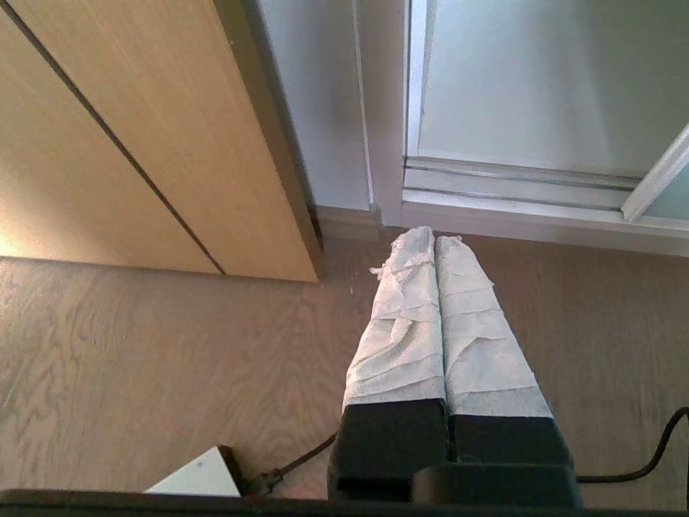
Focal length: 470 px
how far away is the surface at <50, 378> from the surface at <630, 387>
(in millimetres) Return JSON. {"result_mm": 863}
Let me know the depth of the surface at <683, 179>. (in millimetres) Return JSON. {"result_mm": 602}
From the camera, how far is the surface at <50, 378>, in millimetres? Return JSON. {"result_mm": 731}
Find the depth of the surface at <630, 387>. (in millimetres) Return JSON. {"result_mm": 652}
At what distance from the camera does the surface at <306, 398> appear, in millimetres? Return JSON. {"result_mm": 691}
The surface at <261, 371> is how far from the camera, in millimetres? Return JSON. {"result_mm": 713}
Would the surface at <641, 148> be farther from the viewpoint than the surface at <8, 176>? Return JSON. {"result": true}
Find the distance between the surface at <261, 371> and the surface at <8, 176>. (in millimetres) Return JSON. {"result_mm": 397}
